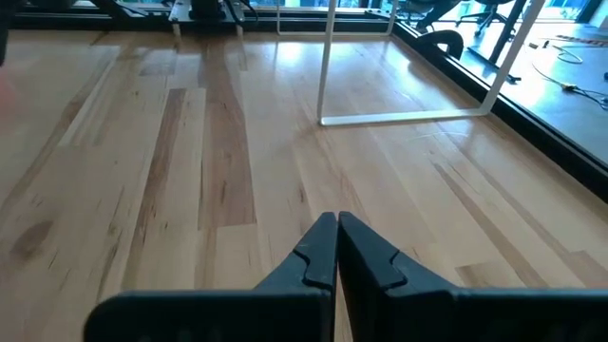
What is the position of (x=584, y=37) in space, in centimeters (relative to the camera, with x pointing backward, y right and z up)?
(-334.3, 294.8, 146.5)

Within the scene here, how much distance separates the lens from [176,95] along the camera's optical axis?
1.234ft

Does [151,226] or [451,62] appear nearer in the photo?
[151,226]

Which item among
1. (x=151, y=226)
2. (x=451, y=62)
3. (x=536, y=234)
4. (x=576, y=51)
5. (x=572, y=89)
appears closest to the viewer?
(x=151, y=226)

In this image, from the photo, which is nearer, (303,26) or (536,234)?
(536,234)

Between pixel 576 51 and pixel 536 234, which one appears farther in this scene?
pixel 576 51

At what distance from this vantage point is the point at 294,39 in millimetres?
556

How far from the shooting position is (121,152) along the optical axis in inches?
11.43

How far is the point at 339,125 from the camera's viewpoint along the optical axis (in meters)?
0.35

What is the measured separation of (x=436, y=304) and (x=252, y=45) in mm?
540

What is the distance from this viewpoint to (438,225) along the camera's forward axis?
25.1 cm

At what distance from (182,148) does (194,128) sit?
35mm

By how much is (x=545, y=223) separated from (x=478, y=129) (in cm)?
14.3

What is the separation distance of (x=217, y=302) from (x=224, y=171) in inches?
10.02

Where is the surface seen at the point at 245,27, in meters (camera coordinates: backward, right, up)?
(-0.559, -0.116, 0.263)

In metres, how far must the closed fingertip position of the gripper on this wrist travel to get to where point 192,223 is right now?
0.16

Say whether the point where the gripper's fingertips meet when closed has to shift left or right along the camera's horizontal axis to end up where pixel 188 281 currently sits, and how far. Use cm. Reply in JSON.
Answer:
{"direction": "left", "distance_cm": 8.8}

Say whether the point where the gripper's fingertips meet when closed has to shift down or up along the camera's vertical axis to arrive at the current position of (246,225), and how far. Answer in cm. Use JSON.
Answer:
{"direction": "down", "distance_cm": 2.1}

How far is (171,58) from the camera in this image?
1.498 feet

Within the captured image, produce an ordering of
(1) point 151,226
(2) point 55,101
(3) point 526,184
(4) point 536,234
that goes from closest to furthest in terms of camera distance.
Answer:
1. (1) point 151,226
2. (4) point 536,234
3. (3) point 526,184
4. (2) point 55,101

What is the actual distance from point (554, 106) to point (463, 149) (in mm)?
2421

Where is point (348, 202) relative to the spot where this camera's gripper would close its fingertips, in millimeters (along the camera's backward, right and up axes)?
(-154, 22, -6)

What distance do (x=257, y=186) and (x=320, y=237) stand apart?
0.19 metres

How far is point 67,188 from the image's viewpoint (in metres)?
0.25

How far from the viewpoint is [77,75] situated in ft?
1.30

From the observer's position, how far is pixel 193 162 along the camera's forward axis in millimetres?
286

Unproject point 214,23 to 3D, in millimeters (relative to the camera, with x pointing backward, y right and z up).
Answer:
(-531, -163, 257)
